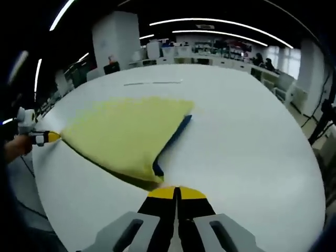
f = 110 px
<question>Find the distance between the blue strip at x=179, y=128 and the camera. (in millimetres) Format: JSON</question>
<answer>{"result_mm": 182}</answer>
<question>Give me the range from the camera to the spot at x=255, y=90. (in millimetres) Format: JSON</question>
<answer>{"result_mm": 349}</answer>
<question>What distance is the spot at x=138, y=55 from the camera at? (in millimetres) Format: JSON</question>
<answer>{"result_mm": 2009}</answer>
<question>what depth is the spot at x=176, y=133 at
(in millimetres) Format: JSON</question>
<answer>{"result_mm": 179}</answer>
<question>How much distance separates the camera from the spot at x=134, y=155? (in millimetres) Format: JSON</question>
<answer>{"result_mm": 154}</answer>
<question>Depth reading at the spot at x=184, y=200? (in millimetres) Format: JSON</question>
<answer>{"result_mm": 79}</answer>
<question>The spot at x=134, y=45 and the spot at x=232, y=202: which is further from the camera? Format: JSON</question>
<answer>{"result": "spot at x=134, y=45"}</answer>
